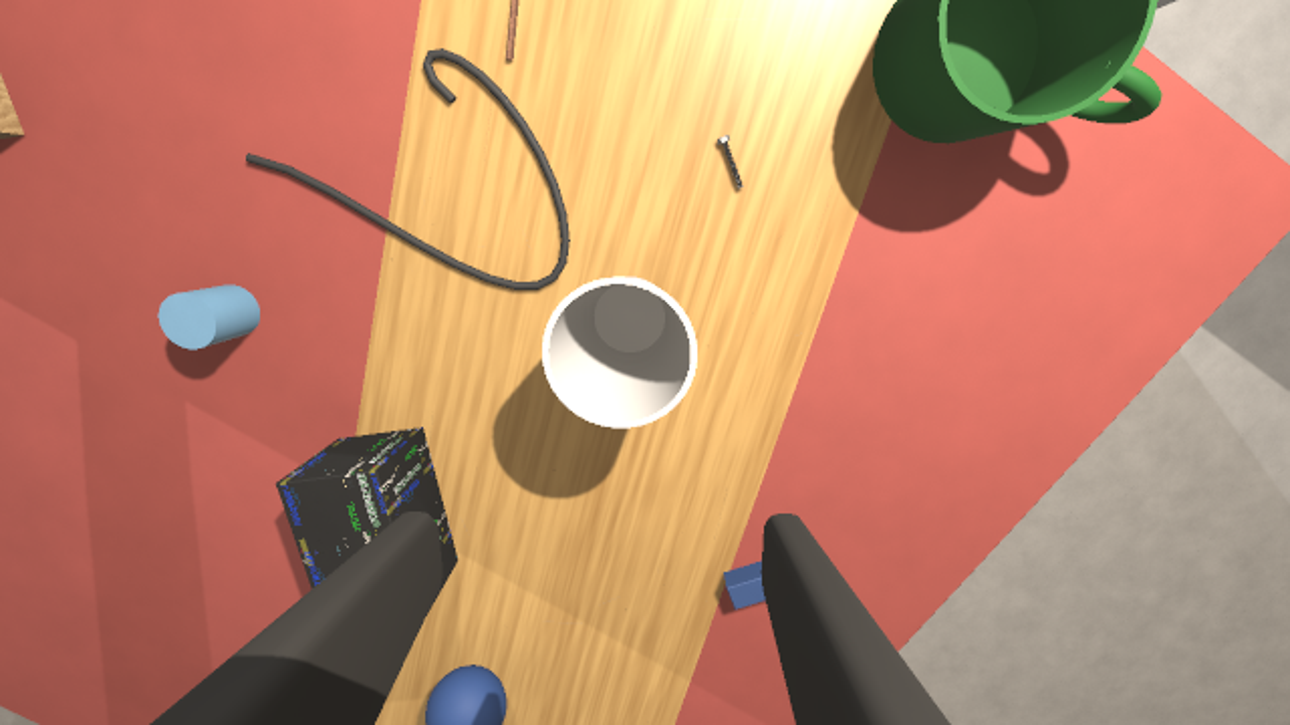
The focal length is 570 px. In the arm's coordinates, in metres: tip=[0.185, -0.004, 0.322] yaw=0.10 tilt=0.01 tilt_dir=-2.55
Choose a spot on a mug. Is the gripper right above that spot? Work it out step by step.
Mug: at (1010, 65)
Spot straight below the gripper: (640, 317)
Offset right in the picture ≈ 0.199 m
Offset up in the picture ≈ 0.138 m
Picture right, in the arm's axes = (cos(yaw), sin(yaw)) = (cos(0.10), sin(0.10)) = (0.995, 0.100)
Picture up, in the arm's axes = (-sin(yaw), cos(yaw)) = (-0.100, 0.995)
Move = offset right * picture right + offset up * picture up = 0.199 * (0.995, 0.100) + 0.138 * (-0.100, 0.995) = (0.184, 0.157) m
Goal = tip + move = (0.185, -0.004) + (0.184, 0.157) = (0.369, 0.153) m
Distance to move = sqrt(0.184^2 + 0.157^2) = 0.242 m
Lined up (within 0.02 m)? 0.242 >= 0.02, so no
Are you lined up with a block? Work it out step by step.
Block: at (744, 585)
Spot straight below the gripper: (640, 317)
Offset right in the picture ≈ 0.068 m
Offset up in the picture ≈ -0.175 m
Picture right, in the arm's axes = (cos(yaw), sin(yaw)) = (cos(0.10), sin(0.10)) = (0.995, 0.100)
Picture up, in the arm's axes = (-sin(yaw), cos(yaw)) = (-0.100, 0.995)
Move = offset right * picture right + offset up * picture up = 0.068 * (0.995, 0.100) + (-0.175) * (-0.100, 0.995) = (0.085, -0.167) m
Goal = tip + move = (0.185, -0.004) + (0.085, -0.167) = (0.270, -0.171) m
Distance to move = sqrt(0.085^2 + (-0.167)^2) = 0.187 m
Lined up (within 0.02 m)? 0.187 >= 0.02, so no
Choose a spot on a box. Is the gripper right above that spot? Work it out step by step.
Box: at (361, 498)
Spot straight below the gripper: (640, 317)
Offset right in the picture ≈ -0.152 m
Offset up in the picture ≈ -0.089 m
Picture right, in the arm's axes = (cos(yaw), sin(yaw)) = (cos(0.10), sin(0.10)) = (0.995, 0.100)
Picture up, in the arm's axes = (-sin(yaw), cos(yaw)) = (-0.100, 0.995)
Move = offset right * picture right + offset up * picture up = -0.152 * (0.995, 0.100) + (-0.089) * (-0.100, 0.995) = (-0.142, -0.104) m
Goal = tip + move = (0.185, -0.004) + (-0.142, -0.104) = (0.043, -0.108) m
Distance to move = sqrt((-0.142)^2 + (-0.104)^2) = 0.176 m
Lined up (within 0.02 m)? 0.176 >= 0.02, so no
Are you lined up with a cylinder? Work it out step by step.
Cylinder: at (208, 315)
Spot straight below the gripper: (640, 317)
Offset right in the picture ≈ -0.240 m
Offset up in the picture ≈ 0.007 m
Picture right, in the arm's axes = (cos(yaw), sin(yaw)) = (cos(0.10), sin(0.10)) = (0.995, 0.100)
Picture up, in the arm's axes = (-sin(yaw), cos(yaw)) = (-0.100, 0.995)
Move = offset right * picture right + offset up * picture up = -0.240 * (0.995, 0.100) + 0.007 * (-0.100, 0.995) = (-0.239, -0.017) m
Goal = tip + move = (0.185, -0.004) + (-0.239, -0.017) = (-0.054, -0.021) m
Distance to move = sqrt((-0.239)^2 + (-0.017)^2) = 0.240 m
Lined up (within 0.02 m)? 0.240 >= 0.02, so no
